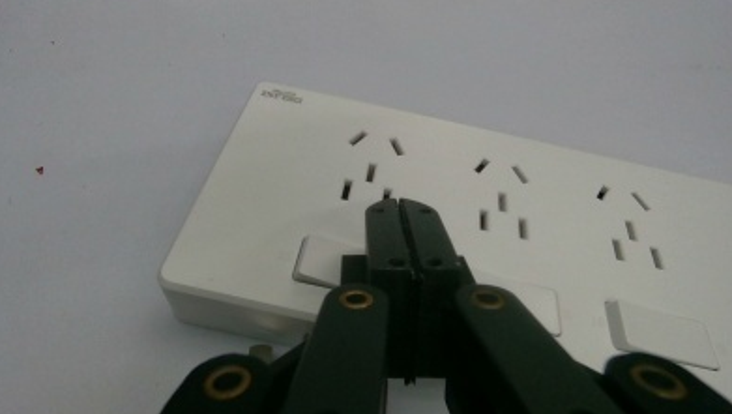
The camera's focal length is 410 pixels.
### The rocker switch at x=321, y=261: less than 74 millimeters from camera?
No.

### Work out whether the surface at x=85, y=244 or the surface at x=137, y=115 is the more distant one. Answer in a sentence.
In this photo, of the surface at x=85, y=244 and the surface at x=137, y=115, the more distant one is the surface at x=137, y=115.

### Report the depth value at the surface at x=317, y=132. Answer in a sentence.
From where the picture was taken, the surface at x=317, y=132 is about 141 millimeters away.

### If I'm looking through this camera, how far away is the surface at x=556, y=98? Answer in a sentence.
The z-distance from the camera to the surface at x=556, y=98 is 216 millimeters.

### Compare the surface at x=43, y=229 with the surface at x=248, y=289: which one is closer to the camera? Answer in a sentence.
Of the surface at x=248, y=289 and the surface at x=43, y=229, the one nearer the lens is the surface at x=248, y=289.

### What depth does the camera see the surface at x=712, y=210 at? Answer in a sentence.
As far as I can tell, the surface at x=712, y=210 is 148 millimeters from the camera.

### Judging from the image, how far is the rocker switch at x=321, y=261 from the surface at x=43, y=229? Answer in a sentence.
In the real scene, the rocker switch at x=321, y=261 and the surface at x=43, y=229 are separated by 97 millimeters, point to point.

